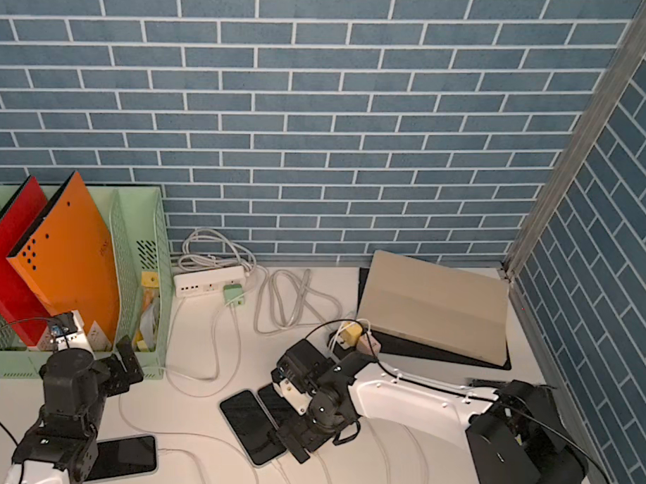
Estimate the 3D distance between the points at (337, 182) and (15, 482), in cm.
82.9
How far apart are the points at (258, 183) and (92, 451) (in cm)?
66.7
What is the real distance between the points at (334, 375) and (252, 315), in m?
0.464
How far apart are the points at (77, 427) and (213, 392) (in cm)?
40.3
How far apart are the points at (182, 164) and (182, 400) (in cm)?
47.7
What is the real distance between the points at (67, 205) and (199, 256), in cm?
36.3
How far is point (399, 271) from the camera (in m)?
1.218
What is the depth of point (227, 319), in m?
1.131
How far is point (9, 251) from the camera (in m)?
0.822
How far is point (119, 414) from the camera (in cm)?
98.9
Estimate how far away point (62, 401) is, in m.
0.621
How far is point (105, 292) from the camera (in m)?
1.060
